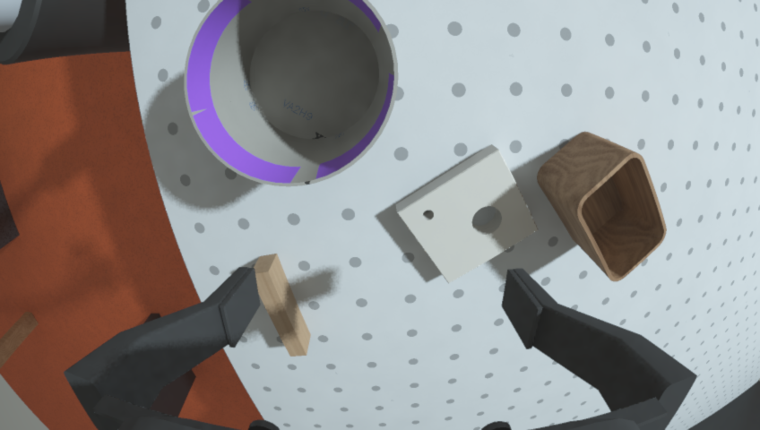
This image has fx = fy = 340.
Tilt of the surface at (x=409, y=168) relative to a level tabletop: 0°
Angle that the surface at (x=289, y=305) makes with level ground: 89°
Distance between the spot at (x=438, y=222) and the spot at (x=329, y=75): 9cm
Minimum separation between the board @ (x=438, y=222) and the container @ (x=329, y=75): 5cm
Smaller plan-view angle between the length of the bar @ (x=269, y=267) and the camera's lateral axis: 79°
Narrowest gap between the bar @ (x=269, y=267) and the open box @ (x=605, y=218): 16cm
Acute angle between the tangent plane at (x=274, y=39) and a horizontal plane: 0°
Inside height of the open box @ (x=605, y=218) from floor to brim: 4cm
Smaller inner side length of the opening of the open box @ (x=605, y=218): 4cm
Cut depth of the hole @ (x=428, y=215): 1cm
